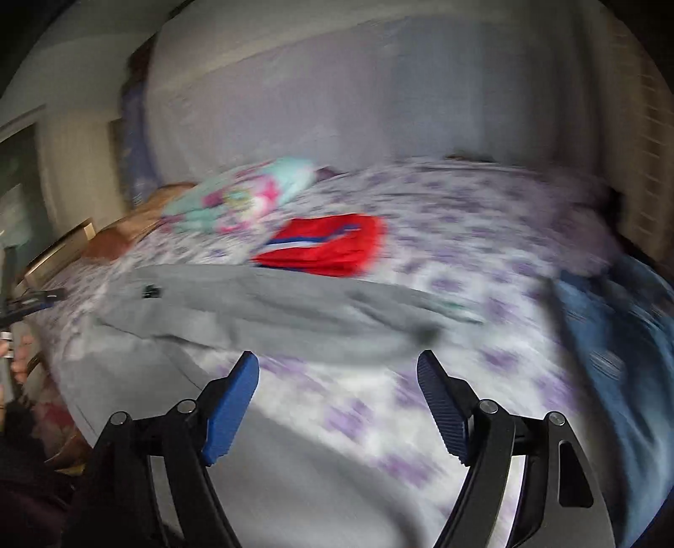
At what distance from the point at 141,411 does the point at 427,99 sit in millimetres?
939

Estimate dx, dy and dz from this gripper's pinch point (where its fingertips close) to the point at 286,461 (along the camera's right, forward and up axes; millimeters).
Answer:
(-44, 49, -110)

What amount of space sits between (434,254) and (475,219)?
21.8cm

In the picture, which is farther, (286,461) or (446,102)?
(446,102)

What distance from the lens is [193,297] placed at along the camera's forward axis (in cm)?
41.1

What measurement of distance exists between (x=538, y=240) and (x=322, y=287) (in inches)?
19.99

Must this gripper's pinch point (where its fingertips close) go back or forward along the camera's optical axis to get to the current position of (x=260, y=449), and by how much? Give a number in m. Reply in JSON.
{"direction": "forward", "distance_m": 0.057}

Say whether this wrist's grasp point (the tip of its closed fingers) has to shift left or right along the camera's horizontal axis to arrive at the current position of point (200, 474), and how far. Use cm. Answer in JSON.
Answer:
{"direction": "left", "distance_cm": 3.5}

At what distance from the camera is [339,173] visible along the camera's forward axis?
0.886 meters

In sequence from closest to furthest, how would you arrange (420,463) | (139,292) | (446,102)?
(420,463), (139,292), (446,102)

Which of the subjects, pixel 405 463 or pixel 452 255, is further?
pixel 452 255

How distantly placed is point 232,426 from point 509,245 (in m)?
0.567

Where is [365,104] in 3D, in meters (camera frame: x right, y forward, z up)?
(0.089, 0.699, 0.594)

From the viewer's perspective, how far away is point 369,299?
14.35 inches

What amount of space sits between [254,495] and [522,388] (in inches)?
10.71

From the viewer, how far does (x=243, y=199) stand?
0.618m

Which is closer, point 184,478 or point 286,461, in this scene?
point 184,478

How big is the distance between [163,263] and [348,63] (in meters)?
0.831

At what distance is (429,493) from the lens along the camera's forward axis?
0.149m

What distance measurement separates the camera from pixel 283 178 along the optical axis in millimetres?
749

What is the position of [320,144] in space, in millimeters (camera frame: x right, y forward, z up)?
(-65, 845, 515)

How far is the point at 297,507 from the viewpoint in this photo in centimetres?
14.0

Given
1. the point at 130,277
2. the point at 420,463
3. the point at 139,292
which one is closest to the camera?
the point at 420,463

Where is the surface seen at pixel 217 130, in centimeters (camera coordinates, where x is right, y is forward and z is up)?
(-51.7, 87.7, 66.7)

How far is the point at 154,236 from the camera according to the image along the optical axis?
70.8cm

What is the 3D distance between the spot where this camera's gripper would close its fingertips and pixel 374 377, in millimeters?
145

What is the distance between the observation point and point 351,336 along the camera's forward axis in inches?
12.22
